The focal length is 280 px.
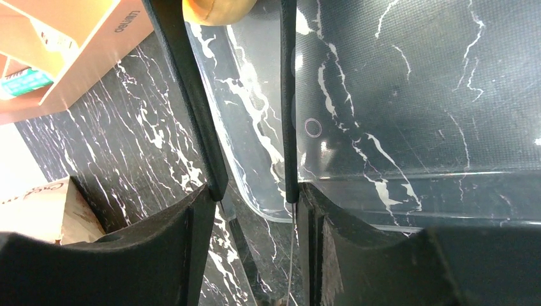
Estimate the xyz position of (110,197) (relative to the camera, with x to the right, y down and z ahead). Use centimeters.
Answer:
(-24.0, 6.3, 40.9)

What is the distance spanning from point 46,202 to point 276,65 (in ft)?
1.415

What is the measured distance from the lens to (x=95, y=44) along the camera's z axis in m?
0.190

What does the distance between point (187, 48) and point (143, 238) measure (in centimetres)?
6.8

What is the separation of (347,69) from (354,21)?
0.066ft

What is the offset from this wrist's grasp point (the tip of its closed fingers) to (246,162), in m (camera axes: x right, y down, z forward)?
(-0.009, -0.012, 0.046)

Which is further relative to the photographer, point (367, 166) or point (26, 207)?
point (26, 207)

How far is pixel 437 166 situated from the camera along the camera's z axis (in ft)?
0.395

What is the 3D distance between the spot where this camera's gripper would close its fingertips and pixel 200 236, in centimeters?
4.5

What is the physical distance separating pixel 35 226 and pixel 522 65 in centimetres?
46.0

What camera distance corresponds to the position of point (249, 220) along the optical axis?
0.719 ft

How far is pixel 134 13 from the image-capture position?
0.538ft

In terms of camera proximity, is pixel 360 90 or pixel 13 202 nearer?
pixel 360 90

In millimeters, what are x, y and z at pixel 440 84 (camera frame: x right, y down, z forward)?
(67, -28, 108)

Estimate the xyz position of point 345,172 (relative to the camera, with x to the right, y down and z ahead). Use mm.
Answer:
(40, 9, 150)

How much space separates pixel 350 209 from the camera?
0.157m

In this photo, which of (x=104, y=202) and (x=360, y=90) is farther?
(x=104, y=202)

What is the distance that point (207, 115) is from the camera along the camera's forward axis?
11.2cm

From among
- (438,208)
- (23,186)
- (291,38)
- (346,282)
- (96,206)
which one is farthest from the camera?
(23,186)

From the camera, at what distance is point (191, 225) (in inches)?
3.95

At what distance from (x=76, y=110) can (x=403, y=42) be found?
39.5cm

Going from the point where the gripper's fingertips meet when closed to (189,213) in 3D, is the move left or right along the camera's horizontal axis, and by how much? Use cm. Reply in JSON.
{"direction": "left", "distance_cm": 2.1}

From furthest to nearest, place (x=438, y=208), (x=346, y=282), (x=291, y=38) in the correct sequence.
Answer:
1. (x=438, y=208)
2. (x=291, y=38)
3. (x=346, y=282)

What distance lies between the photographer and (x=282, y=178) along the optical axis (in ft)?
0.589

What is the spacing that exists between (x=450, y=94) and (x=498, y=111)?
0.017 metres

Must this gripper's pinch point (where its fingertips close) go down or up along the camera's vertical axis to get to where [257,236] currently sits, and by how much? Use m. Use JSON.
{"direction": "down", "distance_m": 0.048}

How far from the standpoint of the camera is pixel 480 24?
9.5cm
